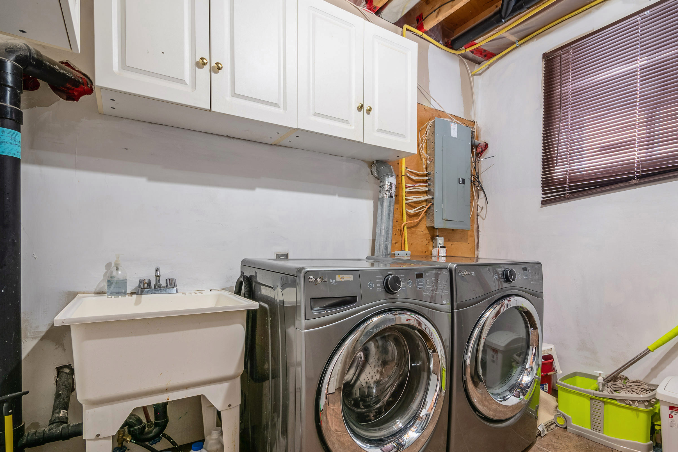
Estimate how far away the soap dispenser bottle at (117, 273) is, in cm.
168.3
